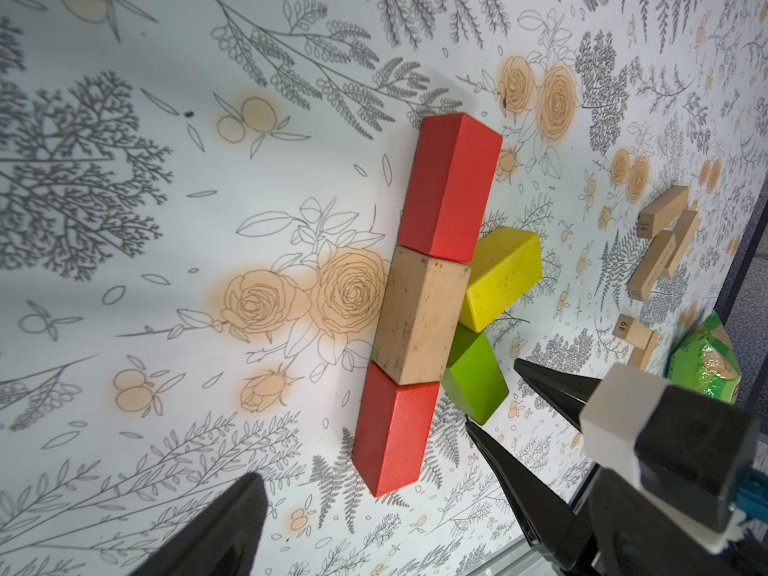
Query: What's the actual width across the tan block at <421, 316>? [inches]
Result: 1.5 in
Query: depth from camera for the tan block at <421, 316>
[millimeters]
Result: 156 mm
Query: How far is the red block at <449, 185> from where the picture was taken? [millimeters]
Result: 146 mm
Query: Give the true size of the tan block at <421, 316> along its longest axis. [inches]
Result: 2.3 in
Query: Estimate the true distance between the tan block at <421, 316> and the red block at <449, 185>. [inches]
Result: 2.2 in
